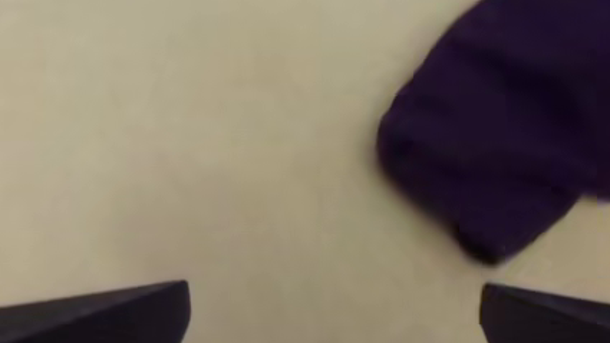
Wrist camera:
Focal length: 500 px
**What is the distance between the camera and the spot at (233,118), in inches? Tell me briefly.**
Along the camera's viewing axis, the spot at (233,118) is 10.8 in out.

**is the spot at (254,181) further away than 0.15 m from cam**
yes

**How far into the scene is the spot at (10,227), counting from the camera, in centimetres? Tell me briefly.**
The spot at (10,227) appears at a camera distance of 22.8 cm.

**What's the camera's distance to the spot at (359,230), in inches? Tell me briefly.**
The spot at (359,230) has a depth from the camera of 10.5 in.

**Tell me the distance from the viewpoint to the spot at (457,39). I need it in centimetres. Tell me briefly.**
The distance between the lens and the spot at (457,39) is 29.3 cm.

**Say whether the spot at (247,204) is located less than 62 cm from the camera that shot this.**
yes

